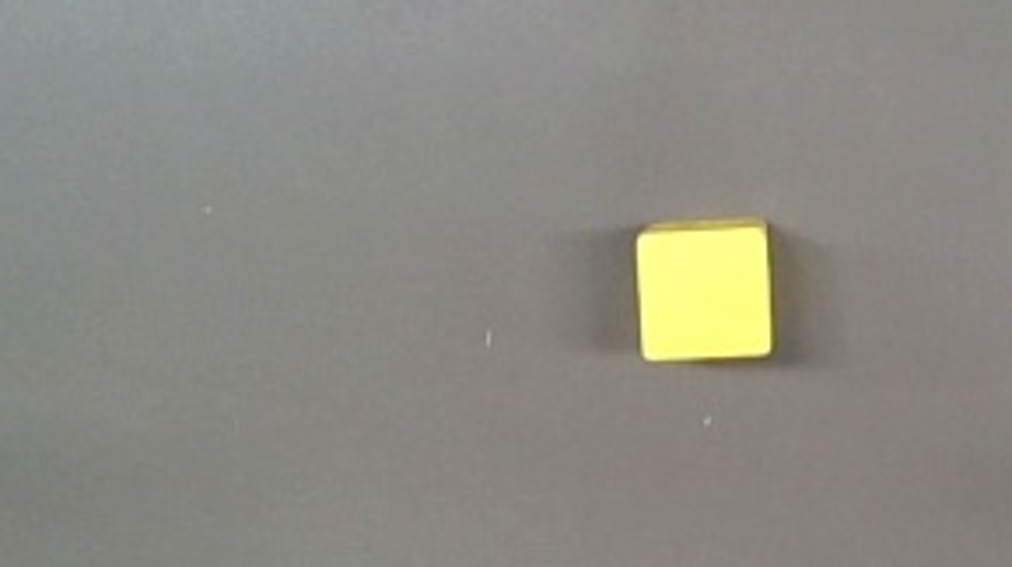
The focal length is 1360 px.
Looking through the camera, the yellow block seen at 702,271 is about 515 millimeters away.
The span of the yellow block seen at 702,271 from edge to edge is 49 millimeters.
